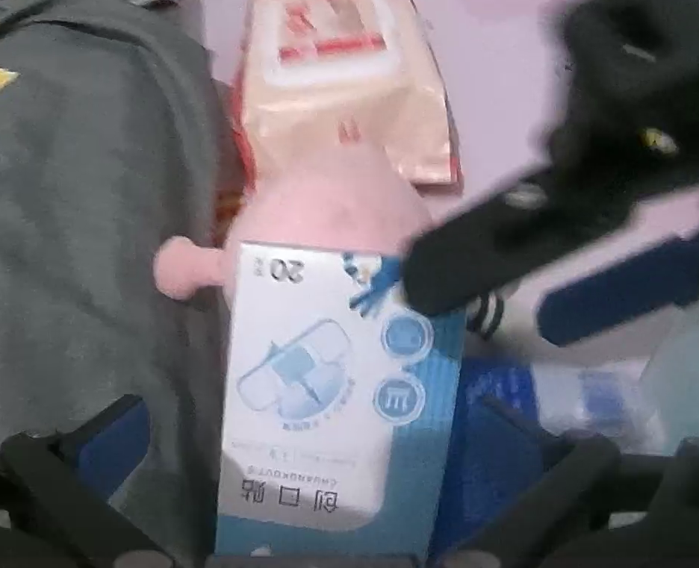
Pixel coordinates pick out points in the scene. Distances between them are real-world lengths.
If I drew a straight line from the point at 16,286 to the point at 66,407, how long would it be? Roughly is fine. Say it as you would aloud.
Two inches.
Of the two, the point at 66,407 and the point at 589,183, which is closest to the camera?
The point at 589,183.
What's the depth of the point at 16,286 in this frame? Roughly is fine. Say it as you would aloud.
Seven inches.
Compute the depth of the point at 246,351 in camera coordinates. Roughly is fine. Say it as you would aloud.
Seven inches.
If I'm looking through this camera, how far away is the point at 569,329? Roughly is fine. Say it as you would aloud.
Seven inches.
Which is further off, the point at 161,114 or the point at 278,221?
The point at 161,114.
